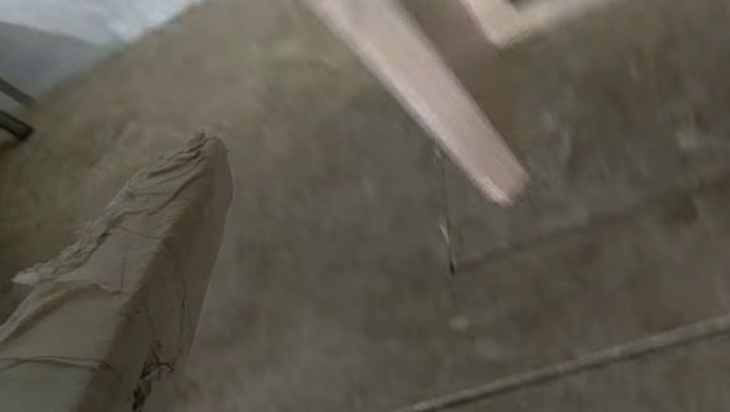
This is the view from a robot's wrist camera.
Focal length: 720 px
Q1. Estimate how far from the lens the dark stone floor at column 361, row 336 is. [cm] Use a full sentence.
A1. Relative to the camera, the dark stone floor at column 361, row 336 sits at a depth of 48.2 centimeters.

Q2. Distance from the spot at pixel column 55, row 141 to the dark stone floor at column 361, row 336 in cm? Use a full sentence.
A2. The segment joining the dark stone floor at column 361, row 336 and the spot at pixel column 55, row 141 has a length of 52.5 centimeters.

Q3. Distance from camera to the spot at pixel column 358, row 171 minus distance to the spot at pixel column 588, row 334: what is it in cm? Use a full sentence.
A3. Measured from the camera, the spot at pixel column 358, row 171 sits behind the spot at pixel column 588, row 334 by 16.5 centimeters.

